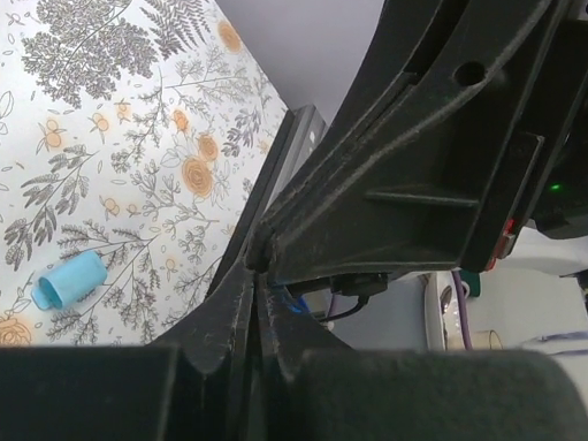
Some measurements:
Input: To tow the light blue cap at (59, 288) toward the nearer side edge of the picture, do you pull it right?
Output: No
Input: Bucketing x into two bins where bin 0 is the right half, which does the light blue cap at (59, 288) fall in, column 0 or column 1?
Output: Column 1
